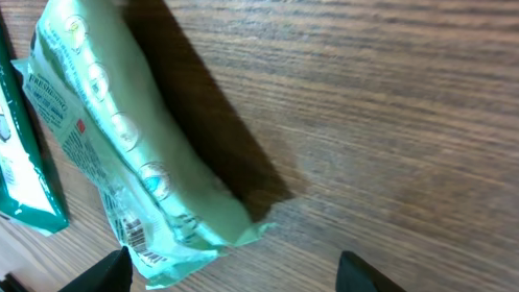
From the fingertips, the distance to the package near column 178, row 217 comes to 1.1 inches.
